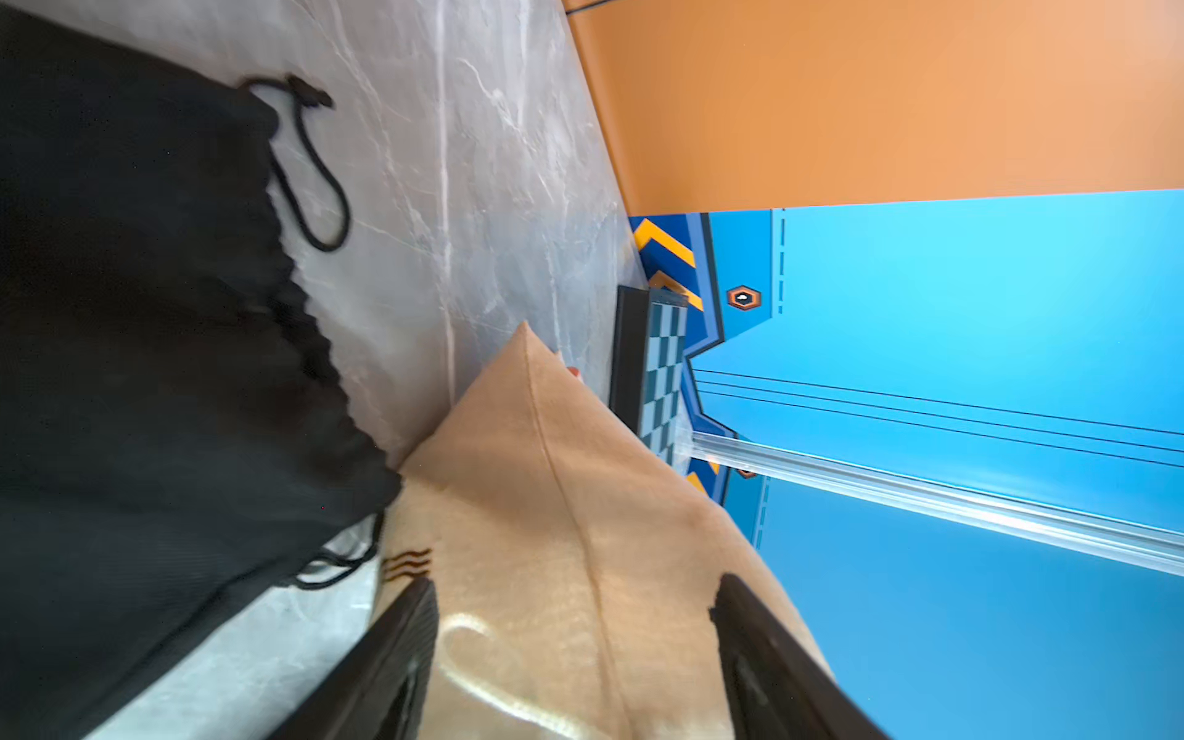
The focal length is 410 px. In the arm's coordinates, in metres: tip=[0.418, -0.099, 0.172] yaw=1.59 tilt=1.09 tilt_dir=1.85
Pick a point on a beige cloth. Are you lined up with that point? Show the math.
Beige cloth: at (581, 556)
Where the gripper would land if lowered vertically: (320, 487)
Error right in the picture ≈ 0.048 m
Error up in the picture ≈ -0.031 m
Picture right, in the arm's axes = (cos(yaw), sin(yaw)) = (cos(1.59), sin(1.59)) = (-0.019, 1.000)
Picture up, in the arm's axes = (-sin(yaw), cos(yaw)) = (-1.000, -0.019)
Move = error right * picture right + error up * picture up = 0.048 * (-0.019, 1.000) + (-0.031) * (-1.000, -0.019) = (0.030, 0.049) m
New position = tip + move = (0.418, -0.099) + (0.030, 0.049) = (0.448, -0.050) m
Distance to move = sqrt(0.030^2 + 0.049^2) = 0.057 m
Lined up (within 0.02 m)? 0.057 >= 0.02, so no
